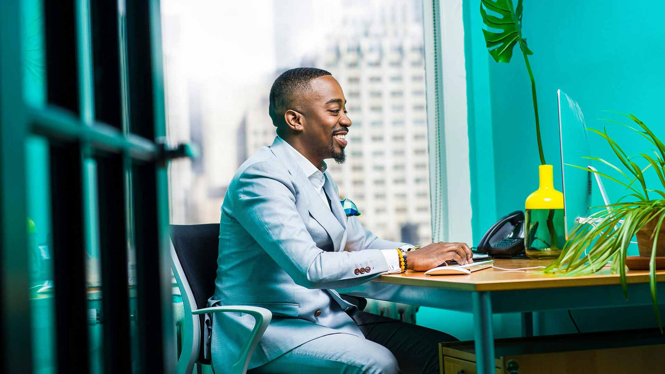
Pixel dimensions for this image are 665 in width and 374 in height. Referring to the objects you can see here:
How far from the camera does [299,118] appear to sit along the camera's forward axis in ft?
7.08

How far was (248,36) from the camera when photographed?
2.96 metres

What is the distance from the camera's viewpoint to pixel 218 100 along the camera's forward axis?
2.90 meters

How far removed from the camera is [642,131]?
2230mm

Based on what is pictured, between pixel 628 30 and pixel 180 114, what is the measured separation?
1.93m

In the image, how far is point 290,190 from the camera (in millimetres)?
1846

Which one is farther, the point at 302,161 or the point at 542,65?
the point at 542,65

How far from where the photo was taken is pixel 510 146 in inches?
120

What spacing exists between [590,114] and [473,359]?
1.44 metres

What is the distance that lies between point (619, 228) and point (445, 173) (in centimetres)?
181

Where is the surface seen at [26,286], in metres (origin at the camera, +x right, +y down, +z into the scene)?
(-0.15, 0.05, 0.30)

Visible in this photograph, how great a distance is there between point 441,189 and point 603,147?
928mm

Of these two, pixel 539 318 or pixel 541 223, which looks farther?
pixel 539 318

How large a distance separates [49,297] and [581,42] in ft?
8.32

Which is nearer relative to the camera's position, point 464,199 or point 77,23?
point 77,23

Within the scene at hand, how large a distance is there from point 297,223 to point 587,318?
143cm

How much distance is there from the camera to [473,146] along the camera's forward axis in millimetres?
3186

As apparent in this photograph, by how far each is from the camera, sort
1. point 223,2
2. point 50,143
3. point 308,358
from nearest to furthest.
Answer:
point 50,143, point 308,358, point 223,2

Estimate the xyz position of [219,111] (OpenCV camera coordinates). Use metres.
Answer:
(-0.54, -0.36, 2.90)

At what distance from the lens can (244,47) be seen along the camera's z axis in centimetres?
295

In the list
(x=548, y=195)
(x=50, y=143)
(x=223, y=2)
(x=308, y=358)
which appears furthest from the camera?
(x=223, y=2)

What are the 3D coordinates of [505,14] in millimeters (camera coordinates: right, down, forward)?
(733, -733, 2559)

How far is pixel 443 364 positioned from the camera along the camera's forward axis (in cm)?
154
